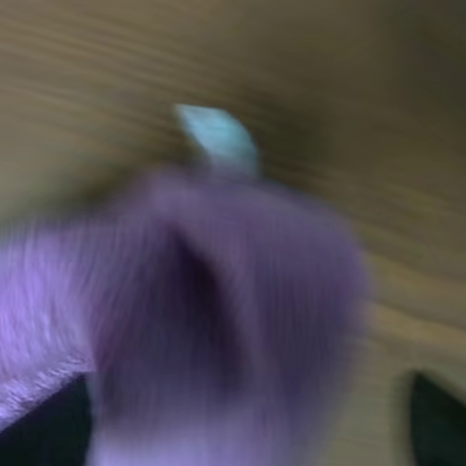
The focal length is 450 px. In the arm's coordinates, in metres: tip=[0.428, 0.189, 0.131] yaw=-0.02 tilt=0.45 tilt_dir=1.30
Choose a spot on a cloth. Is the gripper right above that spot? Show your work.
Cloth: pixel (182, 294)
Where the gripper would land: (212, 313)
Gap right in the picture: about -0.016 m
Gap up in the picture: about 0.010 m
Picture right, in the arm's axes = (cos(yaw), sin(yaw)) = (cos(-0.02), sin(-0.02)) = (1.000, -0.020)
Picture up, in the arm's axes = (-sin(yaw), cos(yaw)) = (0.020, 1.000)
Move = gap right * picture right + gap up * picture up = -0.016 * (1.000, -0.020) + 0.010 * (0.020, 1.000) = (-0.016, 0.010) m
Goal = tip + move = (0.428, 0.189) + (-0.016, 0.010) = (0.412, 0.199) m
Length of the move = sqrt((-0.016)^2 + 0.010^2) = 0.019 m
Lined up (within 0.02 m)? 0.019 < 0.02, so yes
